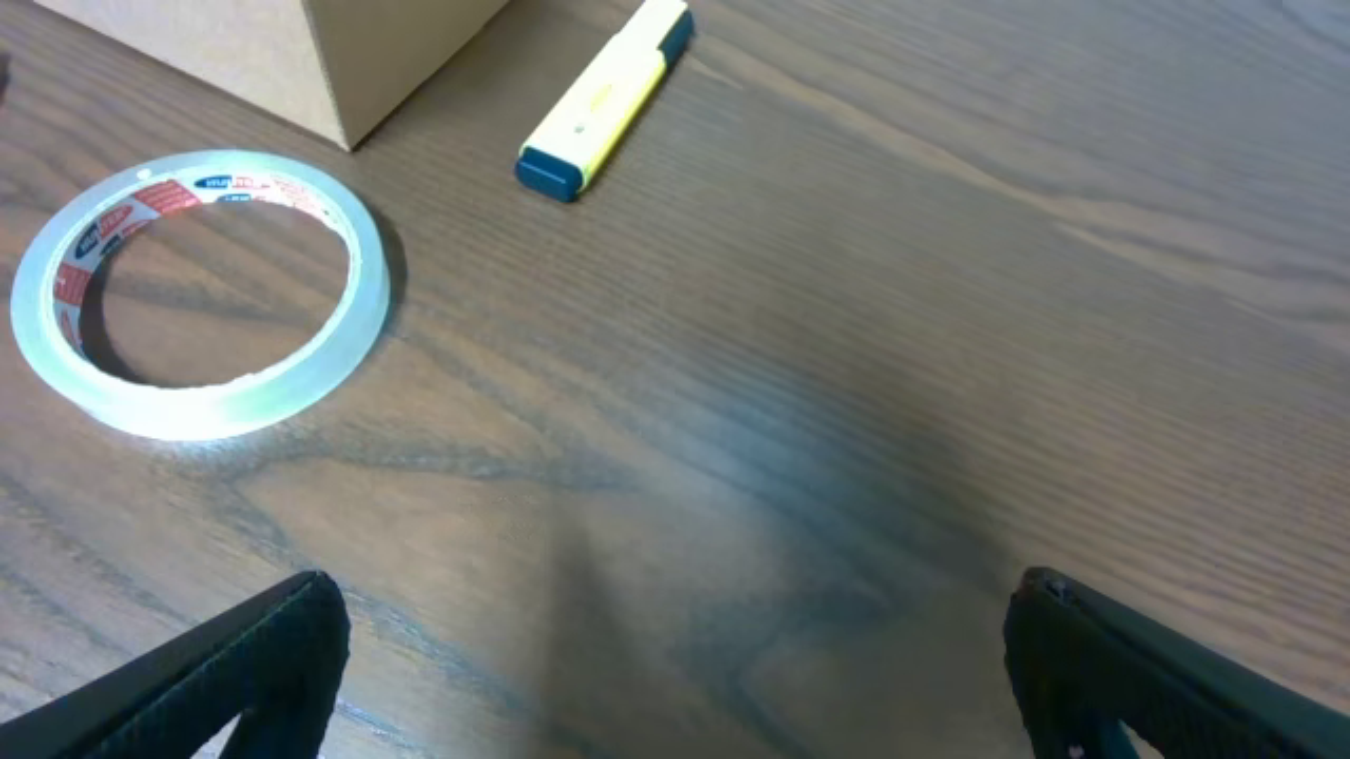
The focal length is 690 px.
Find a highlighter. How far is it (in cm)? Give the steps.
Pixel: (570, 146)
Endpoints: (580, 76), (634, 116)
Apparent size = √((634 - 580)² + (116 - 76)²) = 67 px
Physical size ≈ 2.5 cm
Distance = focal length · physical size / apparent size = 690 · 2.5 / 67 = 25.7 cm
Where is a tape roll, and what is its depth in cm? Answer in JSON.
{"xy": [176, 182], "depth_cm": 21.0}
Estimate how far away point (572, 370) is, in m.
0.211
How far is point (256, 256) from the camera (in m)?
0.211
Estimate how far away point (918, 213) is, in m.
0.269
